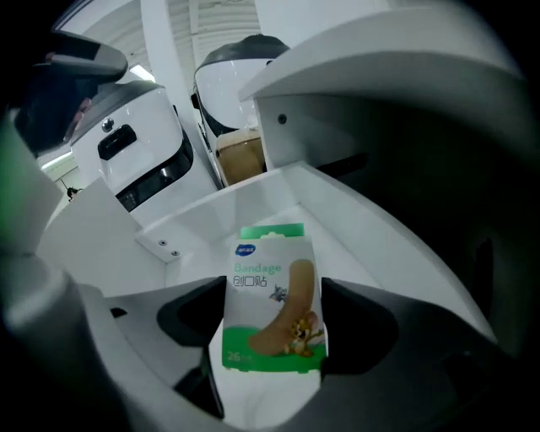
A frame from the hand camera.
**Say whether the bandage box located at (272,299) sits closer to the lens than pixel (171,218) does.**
Yes

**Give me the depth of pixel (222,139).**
About 301mm

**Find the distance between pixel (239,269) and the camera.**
About 86mm

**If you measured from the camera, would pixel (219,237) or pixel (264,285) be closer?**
Pixel (264,285)

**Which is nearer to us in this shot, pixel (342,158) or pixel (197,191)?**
Pixel (342,158)

